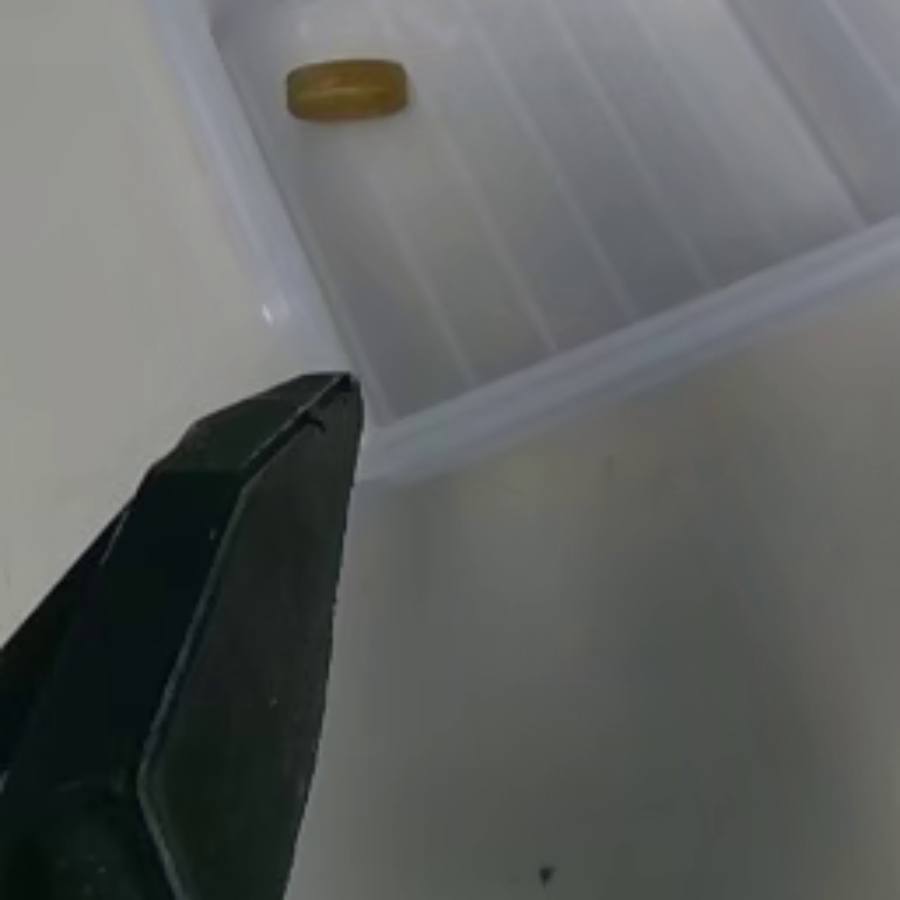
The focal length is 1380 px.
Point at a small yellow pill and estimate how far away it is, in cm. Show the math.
Position in the image: (355, 89)
Edge pixels: (288, 91), (407, 91)
Size in pixels = 407 - 288 = 119 px
Physical size ≈ 1.9 cm
Depth = focal length · physical size / size in pixels = 1380 · 1.9 / 119 = 22.0 cm
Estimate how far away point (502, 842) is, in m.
0.17
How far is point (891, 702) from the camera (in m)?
0.18
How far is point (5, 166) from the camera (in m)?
0.22
